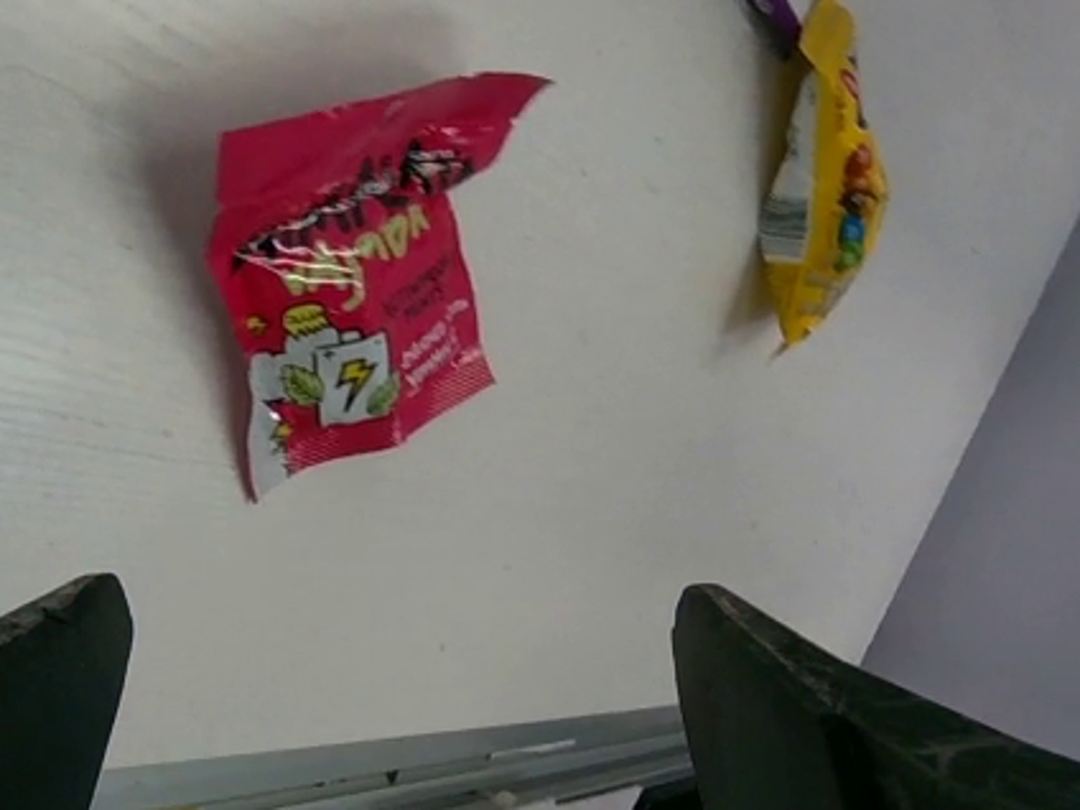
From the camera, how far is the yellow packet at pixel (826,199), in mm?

366

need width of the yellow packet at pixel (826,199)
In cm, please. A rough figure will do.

4

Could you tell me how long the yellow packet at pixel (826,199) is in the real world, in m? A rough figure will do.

0.10

